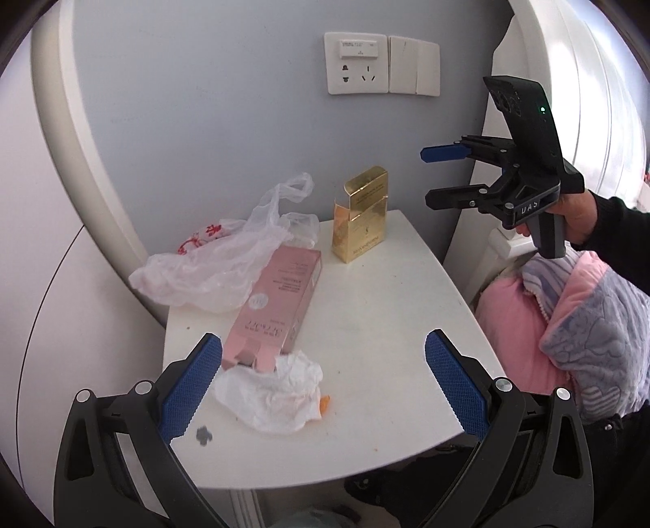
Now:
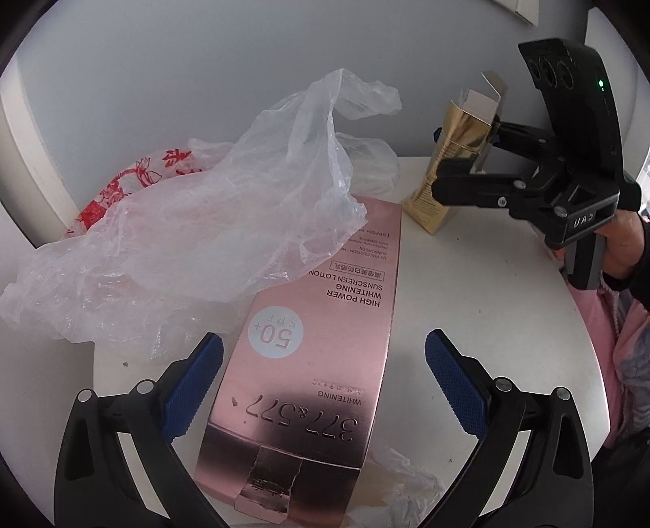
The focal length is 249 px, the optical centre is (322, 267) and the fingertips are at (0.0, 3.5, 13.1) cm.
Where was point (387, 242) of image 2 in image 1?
[306, 268]
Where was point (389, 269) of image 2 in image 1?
[305, 279]
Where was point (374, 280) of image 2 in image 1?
[297, 283]
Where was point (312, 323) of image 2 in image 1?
[272, 299]
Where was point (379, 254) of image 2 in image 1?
[304, 274]
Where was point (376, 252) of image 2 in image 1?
[303, 273]
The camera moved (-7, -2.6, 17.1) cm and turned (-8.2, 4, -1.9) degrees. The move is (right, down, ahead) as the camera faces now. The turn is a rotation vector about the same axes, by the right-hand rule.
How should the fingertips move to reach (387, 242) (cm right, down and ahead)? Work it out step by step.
Match in image 1: (306, 268)
Lens distortion: small
Corrected for the turn = (306, 268) rotated by (8.2, -4, 1.9) degrees = (289, 231)
Parallax in x = 289 - 387 = -98 px
Pixels from centre = 289 - 322 = -33 px
Depth = (focal length * move right - pixels from centre * move ahead) / parallax = (249 * (-7) - (-33) * 17.1) / (-98) = (-1743 - (-564.3)) / (-98) = -1178.7 / (-98) = 12.0 cm
Right of the camera = (x - centre x) * depth / focal length = (387 - 322) * 12.0 / 249 = 3.1 cm
Down from the camera = (y - centre y) * depth / focal length = (242 - 267) * 12.0 / 249 = -1.2 cm
From the fingertips = (right, down, depth) - fingertips = (3.1, -1.2, 12.0) - (0.0, 3.5, 13.1) = (3.1, -4.7, -1.1) cm
Is that point where the fingertips would close? no
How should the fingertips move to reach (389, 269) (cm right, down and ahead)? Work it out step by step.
Match in image 1: (305, 279)
Lens distortion: small
Corrected for the turn = (305, 279) rotated by (8.2, -4, 1.9) degrees = (288, 242)
Parallax in x = 288 - 389 = -101 px
Pixels from centre = 288 - 322 = -34 px
Depth = (focal length * move right - pixels from centre * move ahead) / parallax = (249 * (-7) - (-34) * 17.1) / (-101) = (-1743 - (-581.4)) / (-101) = -1161.6 / (-101) = 11.5 cm
Right of the camera = (x - centre x) * depth / focal length = (389 - 322) * 11.5 / 249 = 3.1 cm
Down from the camera = (y - centre y) * depth / focal length = (269 - 267) * 11.5 / 249 = 0.1 cm
From the fingertips = (right, down, depth) - fingertips = (3.1, 0.1, 11.5) - (0.0, 3.5, 13.1) = (3.1, -3.4, -1.6) cm
Is that point where the fingertips would close? no
